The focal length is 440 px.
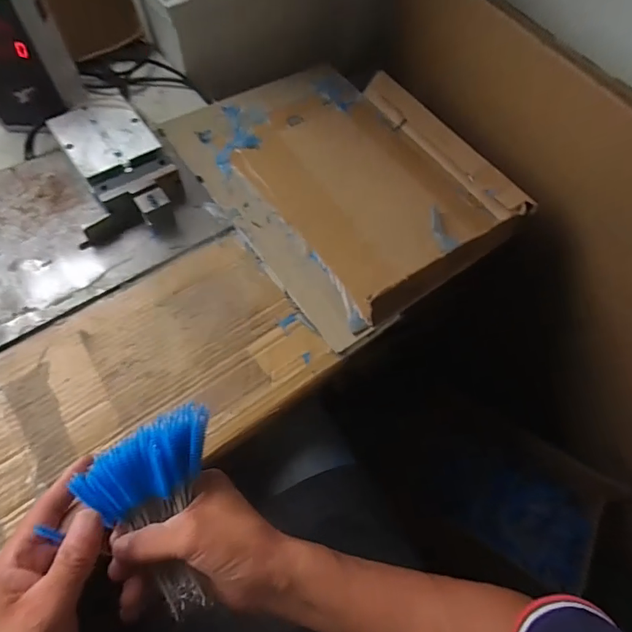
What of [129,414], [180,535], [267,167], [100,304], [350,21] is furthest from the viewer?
[350,21]

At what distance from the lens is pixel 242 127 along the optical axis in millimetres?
612

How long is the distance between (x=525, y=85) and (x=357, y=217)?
0.952ft

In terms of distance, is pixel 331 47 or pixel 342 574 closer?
pixel 342 574

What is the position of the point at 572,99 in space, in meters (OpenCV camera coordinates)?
(0.305, -0.257, 0.517)

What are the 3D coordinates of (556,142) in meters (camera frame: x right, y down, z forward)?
(0.308, -0.223, 0.559)

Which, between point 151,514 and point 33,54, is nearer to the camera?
point 151,514

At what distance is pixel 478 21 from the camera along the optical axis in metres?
0.619

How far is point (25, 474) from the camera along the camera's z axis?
1.307 ft

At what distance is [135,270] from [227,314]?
0.387ft

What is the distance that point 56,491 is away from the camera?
12.66 inches

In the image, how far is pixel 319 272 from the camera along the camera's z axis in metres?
0.511

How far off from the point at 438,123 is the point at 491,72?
0.106 meters

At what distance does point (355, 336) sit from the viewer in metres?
0.479

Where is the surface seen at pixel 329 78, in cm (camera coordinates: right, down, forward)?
(2.1, -37.1, 67.9)

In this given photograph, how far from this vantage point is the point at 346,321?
48.6 cm

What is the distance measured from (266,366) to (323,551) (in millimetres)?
190

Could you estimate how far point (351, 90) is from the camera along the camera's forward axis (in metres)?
0.673

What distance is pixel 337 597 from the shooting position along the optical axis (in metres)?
0.320

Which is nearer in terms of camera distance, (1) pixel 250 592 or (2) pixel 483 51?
(1) pixel 250 592

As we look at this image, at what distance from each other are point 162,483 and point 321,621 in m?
0.154

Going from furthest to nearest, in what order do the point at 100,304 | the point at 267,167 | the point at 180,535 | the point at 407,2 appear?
the point at 407,2 → the point at 267,167 → the point at 100,304 → the point at 180,535

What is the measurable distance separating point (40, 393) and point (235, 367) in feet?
0.625
